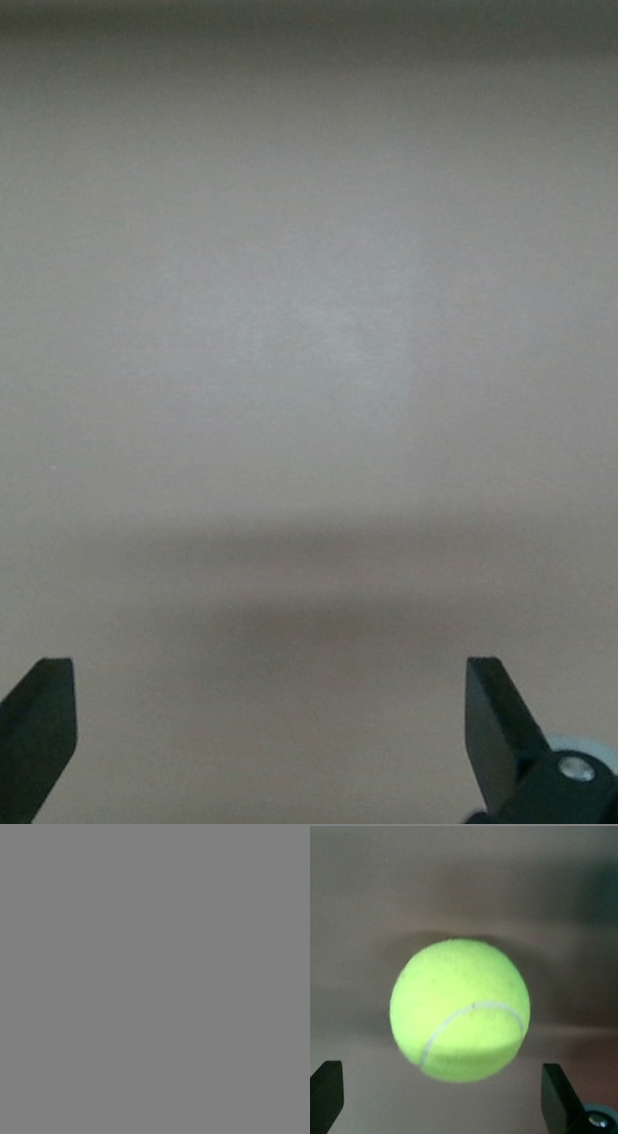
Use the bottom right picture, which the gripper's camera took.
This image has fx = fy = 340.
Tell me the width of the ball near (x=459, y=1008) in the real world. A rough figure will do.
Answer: 0.07 m
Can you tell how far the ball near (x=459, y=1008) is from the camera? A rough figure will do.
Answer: 0.14 m
